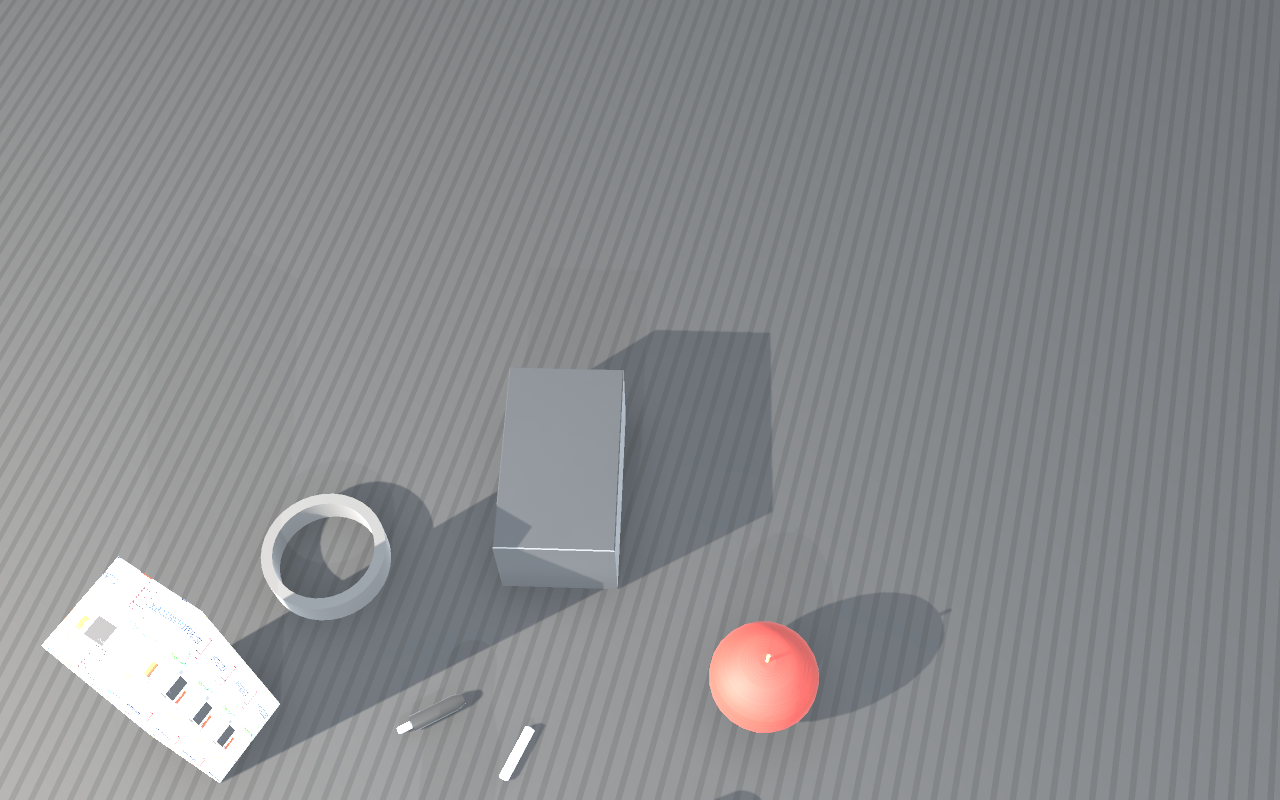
the box at column 561, row 479 z distance from camera: 980 millimeters.
the plug at column 433, row 713 z distance from camera: 962 millimeters.
the point at column 101, row 138 z distance from camera: 1234 millimeters.
the point at column 867, row 459 z distance from camera: 1068 millimeters.
the point at column 682, row 482 z distance from camera: 1060 millimeters.
the point at column 933, row 371 z distance from camera: 1106 millimeters.
